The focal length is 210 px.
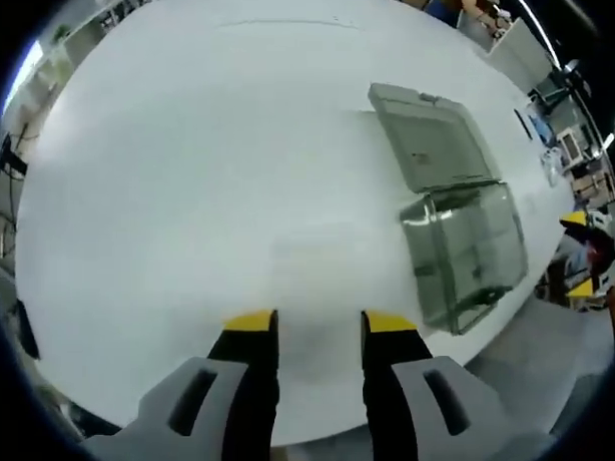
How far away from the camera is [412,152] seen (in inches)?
6.44

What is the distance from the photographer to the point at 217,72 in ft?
0.62

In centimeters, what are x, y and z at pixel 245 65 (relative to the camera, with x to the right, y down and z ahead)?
(-7.9, -20.2, 19.7)

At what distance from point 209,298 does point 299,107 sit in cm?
19.4

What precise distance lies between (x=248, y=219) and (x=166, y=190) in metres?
0.08

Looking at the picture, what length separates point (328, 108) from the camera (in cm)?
19.7

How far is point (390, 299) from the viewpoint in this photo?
16.4 cm

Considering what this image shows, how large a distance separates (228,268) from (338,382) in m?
0.13

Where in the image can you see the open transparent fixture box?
(465, 250)

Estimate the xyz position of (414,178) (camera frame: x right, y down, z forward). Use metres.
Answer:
(0.085, -0.041, 0.151)

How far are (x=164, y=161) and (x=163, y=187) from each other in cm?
2.7

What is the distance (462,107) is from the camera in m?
0.20

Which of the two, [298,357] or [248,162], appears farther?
[248,162]

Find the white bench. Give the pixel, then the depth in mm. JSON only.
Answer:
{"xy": [206, 137], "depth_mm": 169}

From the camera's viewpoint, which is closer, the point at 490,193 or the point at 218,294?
the point at 218,294

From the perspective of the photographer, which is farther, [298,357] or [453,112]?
[453,112]

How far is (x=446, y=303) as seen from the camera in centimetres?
12.9

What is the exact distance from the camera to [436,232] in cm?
13.6

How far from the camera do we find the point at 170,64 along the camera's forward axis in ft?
0.60
